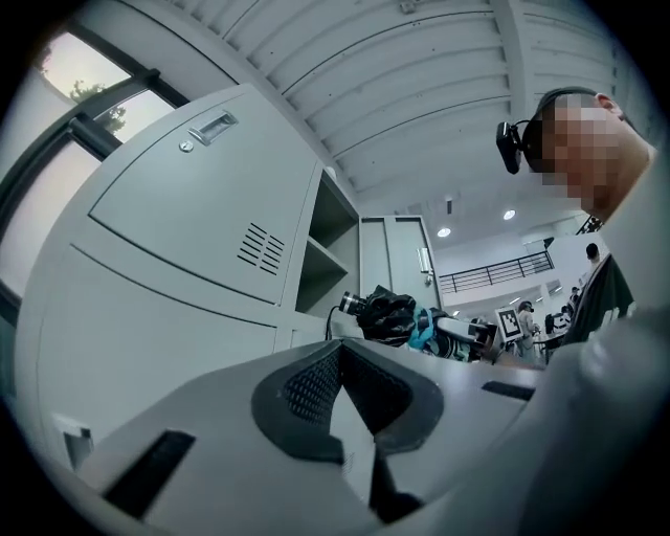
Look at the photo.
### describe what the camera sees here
A fisheye view past a dark two-sided gripper shows pale metal cabinets, a bundle of black and blue gear, and a person wearing a head-mounted device, with a railing and other people further back.

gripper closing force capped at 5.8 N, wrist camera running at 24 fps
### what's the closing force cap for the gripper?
The gripper closing force is capped at 5.8 N.

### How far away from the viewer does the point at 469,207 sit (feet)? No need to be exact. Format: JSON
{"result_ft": 14}

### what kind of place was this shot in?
Indoor workshop or office space

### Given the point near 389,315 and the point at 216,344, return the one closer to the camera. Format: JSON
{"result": "point at 216,344"}

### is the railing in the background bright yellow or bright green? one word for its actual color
Black

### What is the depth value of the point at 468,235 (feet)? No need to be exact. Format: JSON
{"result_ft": 17}

